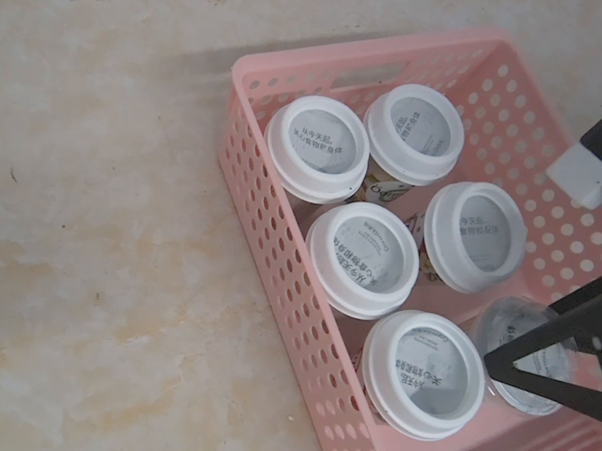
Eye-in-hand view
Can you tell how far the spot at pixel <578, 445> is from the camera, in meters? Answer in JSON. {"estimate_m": 0.397}
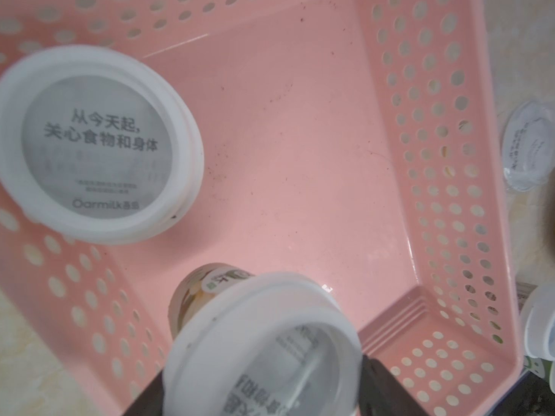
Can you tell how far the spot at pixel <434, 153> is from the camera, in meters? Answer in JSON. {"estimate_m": 0.196}
